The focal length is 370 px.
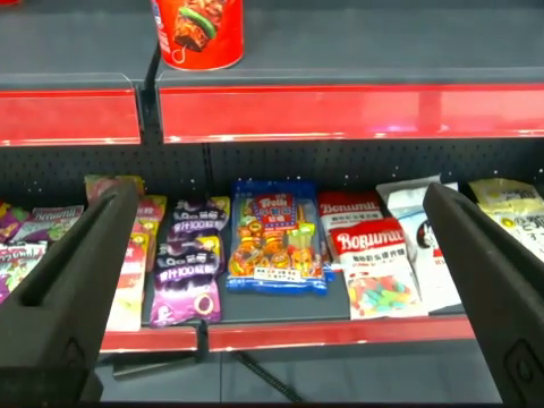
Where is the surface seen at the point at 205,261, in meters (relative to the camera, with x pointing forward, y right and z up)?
(0.618, -0.111, -0.097)

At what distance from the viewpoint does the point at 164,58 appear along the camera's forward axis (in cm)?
28.1

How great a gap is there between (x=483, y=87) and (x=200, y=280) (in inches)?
18.29

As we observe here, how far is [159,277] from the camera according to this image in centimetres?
59.8

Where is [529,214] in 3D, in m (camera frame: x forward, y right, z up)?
(0.711, 0.483, -0.021)

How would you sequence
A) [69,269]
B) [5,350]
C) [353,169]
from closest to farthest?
[5,350], [69,269], [353,169]

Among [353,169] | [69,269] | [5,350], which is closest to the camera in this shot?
[5,350]

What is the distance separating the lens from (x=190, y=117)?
27.0 centimetres

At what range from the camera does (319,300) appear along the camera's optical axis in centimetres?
59.1

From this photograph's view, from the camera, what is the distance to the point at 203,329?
1.834 feet

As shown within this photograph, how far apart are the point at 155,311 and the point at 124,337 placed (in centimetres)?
6.1

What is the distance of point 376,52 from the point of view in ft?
0.992

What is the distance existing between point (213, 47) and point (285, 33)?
88mm

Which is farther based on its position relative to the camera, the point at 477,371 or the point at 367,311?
the point at 477,371

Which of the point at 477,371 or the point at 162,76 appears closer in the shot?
the point at 162,76

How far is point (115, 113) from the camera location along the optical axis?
0.885 ft

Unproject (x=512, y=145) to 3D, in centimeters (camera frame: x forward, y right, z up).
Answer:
(74.5, 47.3, 11.4)

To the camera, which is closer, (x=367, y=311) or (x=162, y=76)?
(x=162, y=76)

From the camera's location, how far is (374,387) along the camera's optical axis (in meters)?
0.885

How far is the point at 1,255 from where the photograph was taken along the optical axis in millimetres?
607

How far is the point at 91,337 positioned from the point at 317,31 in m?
0.320

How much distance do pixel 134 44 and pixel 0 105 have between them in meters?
0.113

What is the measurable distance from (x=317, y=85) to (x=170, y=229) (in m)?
0.467
